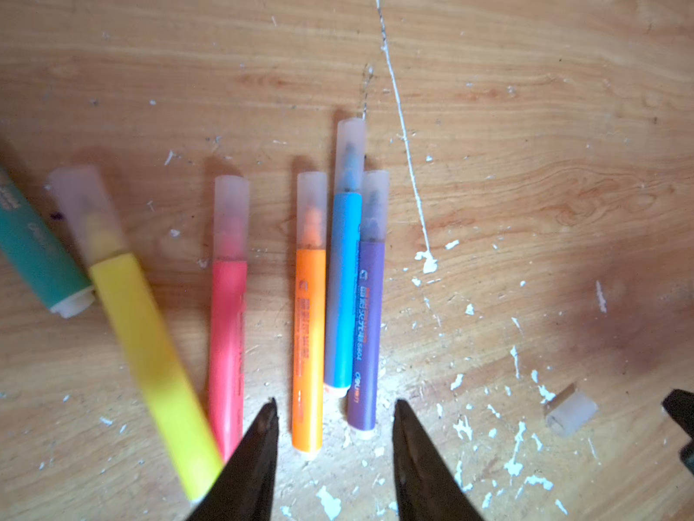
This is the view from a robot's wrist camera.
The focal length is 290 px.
Relative to the gripper, the purple pen @ (362, 395) is on the right.
In the end effector's frame, the yellow pen @ (78, 190)'s up/down displacement from the approach line is 5.4 cm up.
The distance from the fingertips to the blue pen @ (347, 203) is 9.1 cm.
The left-right offset of the yellow pen @ (78, 190) with respect to the end effector is 10.3 cm left.
The fingertips would draw even with the yellow pen @ (78, 190) after a forward move of 5.9 cm.
Along the camera's viewing axis, the purple pen @ (362, 395) is 15.3 cm out.
